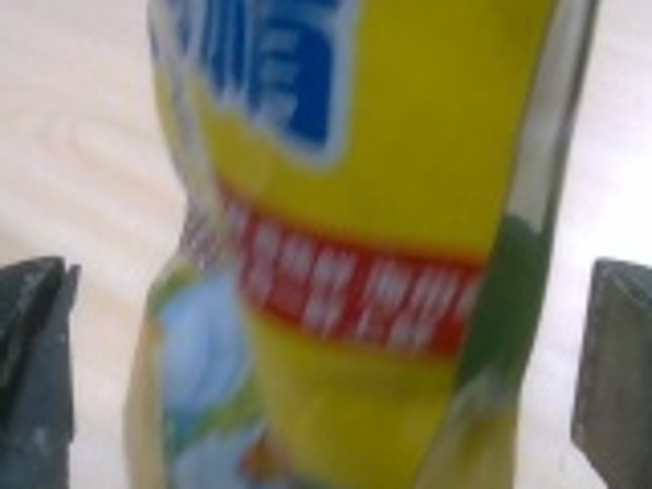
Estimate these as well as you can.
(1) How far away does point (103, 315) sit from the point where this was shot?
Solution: Roughly 25.5 centimetres.
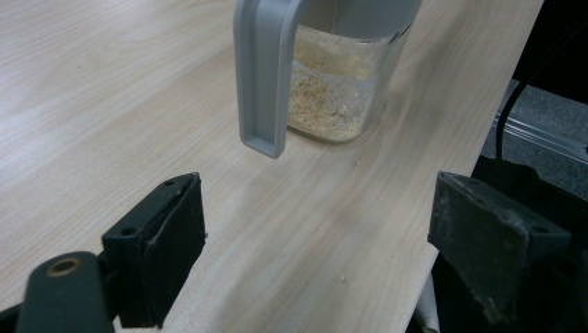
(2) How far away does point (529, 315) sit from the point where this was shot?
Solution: Roughly 6.5 centimetres.
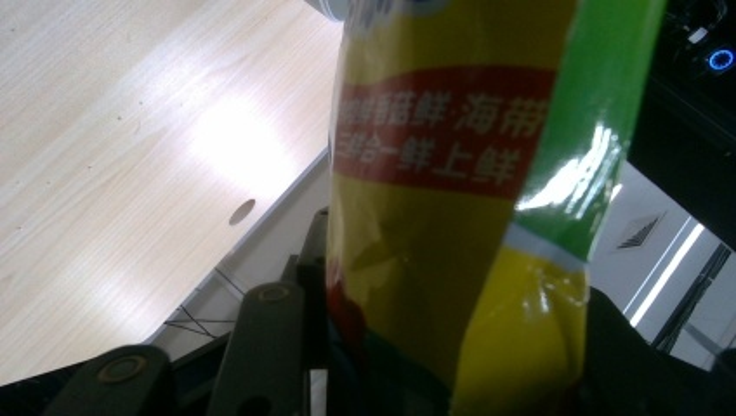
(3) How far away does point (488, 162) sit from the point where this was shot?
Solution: Roughly 5.3 centimetres.
